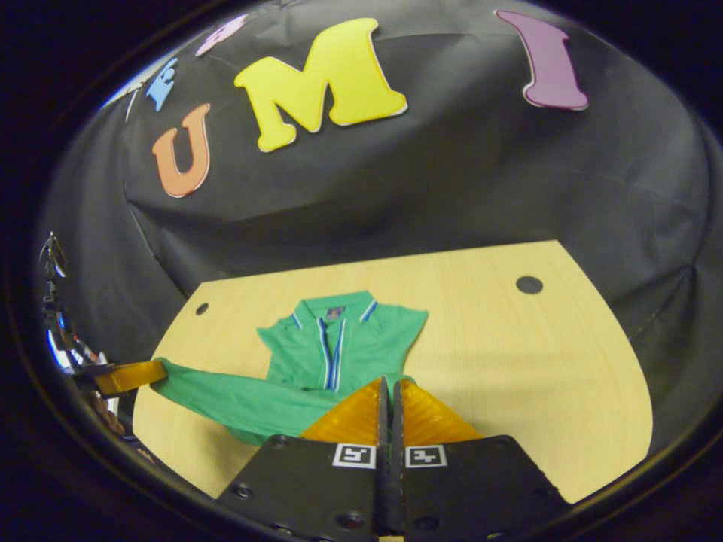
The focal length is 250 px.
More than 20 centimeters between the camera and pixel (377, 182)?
Yes
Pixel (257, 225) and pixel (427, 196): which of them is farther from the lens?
Pixel (257, 225)
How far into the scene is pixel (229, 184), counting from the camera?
~52 centimeters
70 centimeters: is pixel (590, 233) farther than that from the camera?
No
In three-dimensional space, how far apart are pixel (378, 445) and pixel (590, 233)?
~61 centimeters
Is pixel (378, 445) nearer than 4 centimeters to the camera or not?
No
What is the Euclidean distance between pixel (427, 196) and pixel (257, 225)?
~44 centimeters
